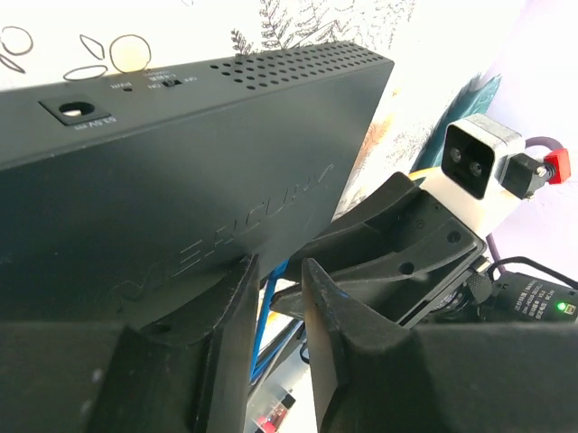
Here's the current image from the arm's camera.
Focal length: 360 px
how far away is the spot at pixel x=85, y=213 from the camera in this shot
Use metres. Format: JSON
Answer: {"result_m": 0.072}
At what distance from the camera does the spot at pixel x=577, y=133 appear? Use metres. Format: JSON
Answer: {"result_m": 0.497}
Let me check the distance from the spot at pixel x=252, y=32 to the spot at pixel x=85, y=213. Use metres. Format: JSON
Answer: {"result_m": 0.079}
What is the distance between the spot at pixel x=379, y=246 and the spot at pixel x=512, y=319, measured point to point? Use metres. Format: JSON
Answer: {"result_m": 0.106}
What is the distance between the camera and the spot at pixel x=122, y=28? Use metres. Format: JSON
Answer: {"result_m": 0.082}
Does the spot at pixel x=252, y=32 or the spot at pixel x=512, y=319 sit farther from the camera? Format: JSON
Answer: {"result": "spot at pixel x=512, y=319"}
